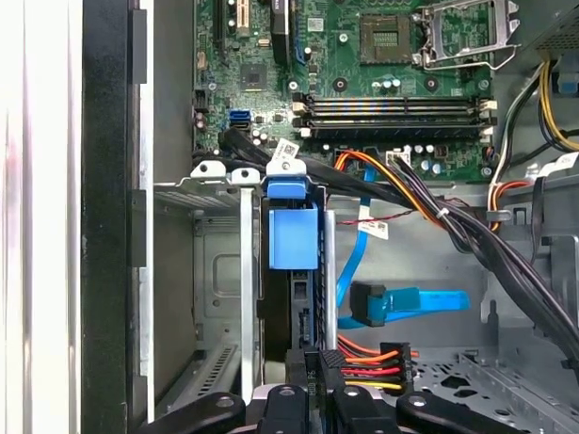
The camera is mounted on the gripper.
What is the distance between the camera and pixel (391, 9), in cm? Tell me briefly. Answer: 31.1 centimeters or so.
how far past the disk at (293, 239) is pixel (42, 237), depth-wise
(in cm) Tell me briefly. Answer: Depth difference is 16.1 centimeters.
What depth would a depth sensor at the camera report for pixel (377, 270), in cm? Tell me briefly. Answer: I'd say 31.9 centimeters.
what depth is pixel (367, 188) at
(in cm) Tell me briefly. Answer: Roughly 24.8 centimeters.
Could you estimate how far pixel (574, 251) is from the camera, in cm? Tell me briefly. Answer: 21.7 centimeters from the camera.
